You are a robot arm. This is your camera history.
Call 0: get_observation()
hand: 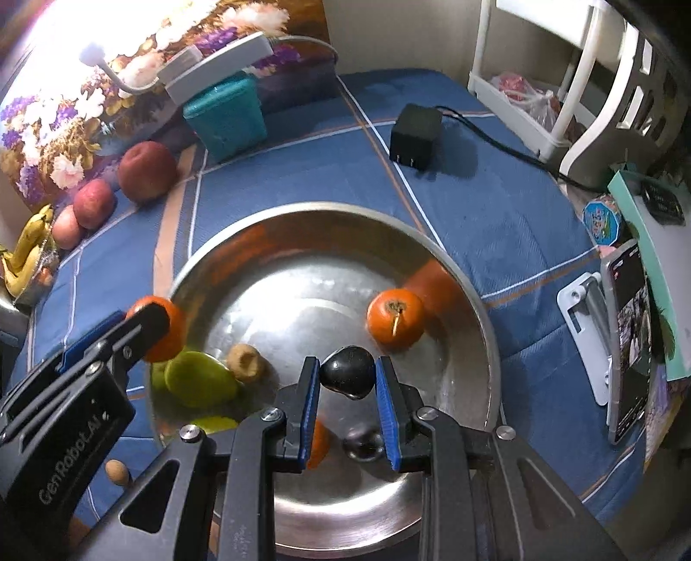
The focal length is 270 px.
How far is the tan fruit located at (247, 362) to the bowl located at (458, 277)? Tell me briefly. Around 142 millimeters, point to point.
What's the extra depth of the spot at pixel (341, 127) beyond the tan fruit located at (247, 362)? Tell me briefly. Roughly 100 millimeters farther from the camera.
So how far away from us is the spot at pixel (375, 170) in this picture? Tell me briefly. 226 millimeters, roughly.
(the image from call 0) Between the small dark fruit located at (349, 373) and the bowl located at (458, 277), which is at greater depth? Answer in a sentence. The bowl is deeper.
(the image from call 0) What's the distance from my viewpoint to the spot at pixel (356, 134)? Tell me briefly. 249 millimeters or so.
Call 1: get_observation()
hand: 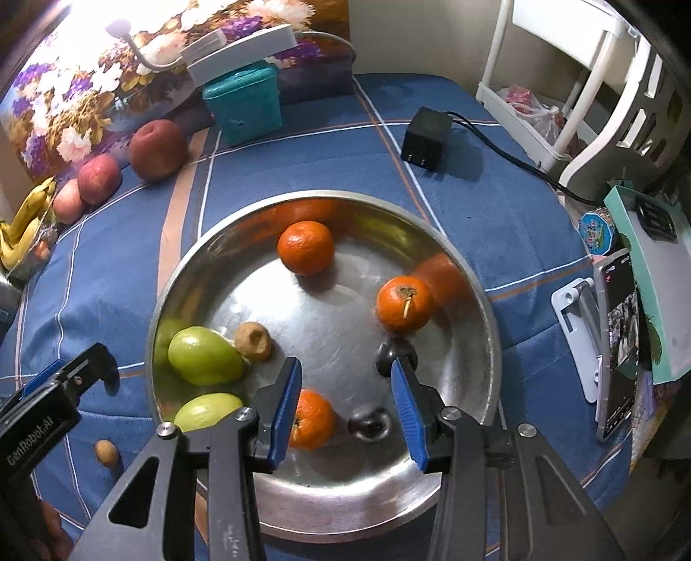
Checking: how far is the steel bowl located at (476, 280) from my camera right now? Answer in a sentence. It's about 157 millimeters away.
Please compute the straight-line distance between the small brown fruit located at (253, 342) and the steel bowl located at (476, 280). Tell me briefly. Best guess: 148 millimeters.
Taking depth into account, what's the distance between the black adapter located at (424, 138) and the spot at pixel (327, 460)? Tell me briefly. ~271 millimeters
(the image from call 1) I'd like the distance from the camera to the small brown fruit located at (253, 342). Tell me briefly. 159 millimeters from the camera.
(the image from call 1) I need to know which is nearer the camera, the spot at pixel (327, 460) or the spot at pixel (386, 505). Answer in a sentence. The spot at pixel (386, 505) is the nearer one.
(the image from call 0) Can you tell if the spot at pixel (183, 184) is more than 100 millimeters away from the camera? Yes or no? Yes
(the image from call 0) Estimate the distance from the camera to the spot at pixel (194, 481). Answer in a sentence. The depth is 47 millimeters.
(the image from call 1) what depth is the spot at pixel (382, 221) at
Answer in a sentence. That's 182 millimeters.
